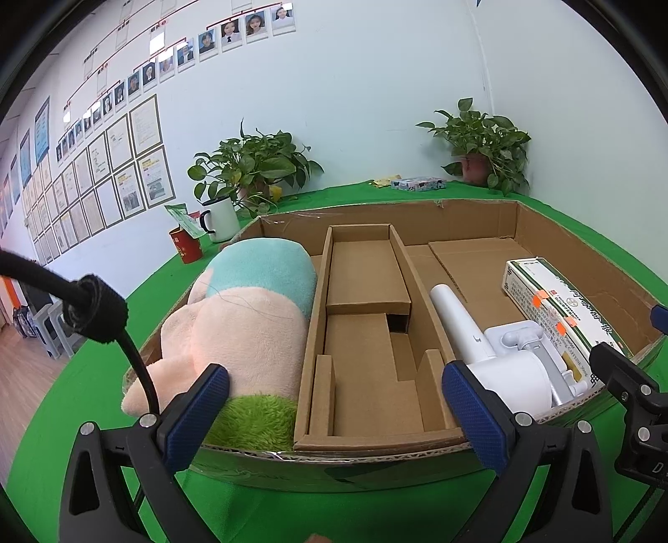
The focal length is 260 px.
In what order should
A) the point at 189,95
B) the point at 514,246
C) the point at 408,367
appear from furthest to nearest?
the point at 189,95 → the point at 514,246 → the point at 408,367

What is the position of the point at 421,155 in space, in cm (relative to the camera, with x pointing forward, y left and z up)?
(96.8, -38.0, 58.7)

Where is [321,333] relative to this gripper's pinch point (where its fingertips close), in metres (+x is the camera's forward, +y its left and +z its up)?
(0.036, 0.008, 0.006)

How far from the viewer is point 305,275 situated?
0.190 m

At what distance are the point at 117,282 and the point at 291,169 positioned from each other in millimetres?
1700

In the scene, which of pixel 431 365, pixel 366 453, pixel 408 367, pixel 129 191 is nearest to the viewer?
pixel 366 453

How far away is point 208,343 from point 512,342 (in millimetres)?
209

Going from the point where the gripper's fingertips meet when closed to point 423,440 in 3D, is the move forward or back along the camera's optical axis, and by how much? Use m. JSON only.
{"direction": "back", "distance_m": 0.051}

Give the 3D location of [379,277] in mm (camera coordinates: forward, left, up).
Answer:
(230, -41, 11)

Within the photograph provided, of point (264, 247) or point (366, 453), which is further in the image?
point (264, 247)

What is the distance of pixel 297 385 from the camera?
11.7 centimetres

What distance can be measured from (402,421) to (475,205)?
35.8 cm

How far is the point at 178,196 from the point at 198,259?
88.2 centimetres

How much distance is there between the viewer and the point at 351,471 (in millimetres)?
83

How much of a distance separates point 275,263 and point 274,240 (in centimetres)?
3.5

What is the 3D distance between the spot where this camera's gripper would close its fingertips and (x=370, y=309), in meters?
0.078

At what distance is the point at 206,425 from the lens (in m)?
0.078

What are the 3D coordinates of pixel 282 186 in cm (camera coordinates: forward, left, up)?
(103.2, 22.3, 44.7)

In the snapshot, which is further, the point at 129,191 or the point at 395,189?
the point at 129,191

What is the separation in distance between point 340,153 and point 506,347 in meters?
1.049

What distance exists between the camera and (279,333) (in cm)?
13.0

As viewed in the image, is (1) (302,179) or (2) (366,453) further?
(1) (302,179)

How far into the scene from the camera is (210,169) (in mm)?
904

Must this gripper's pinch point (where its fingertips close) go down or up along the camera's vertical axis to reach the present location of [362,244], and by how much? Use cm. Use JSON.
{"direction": "up", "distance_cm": 8.7}

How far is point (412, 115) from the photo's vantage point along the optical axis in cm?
87.5

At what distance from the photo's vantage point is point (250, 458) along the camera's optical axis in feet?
0.262

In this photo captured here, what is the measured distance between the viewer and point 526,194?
0.730 metres
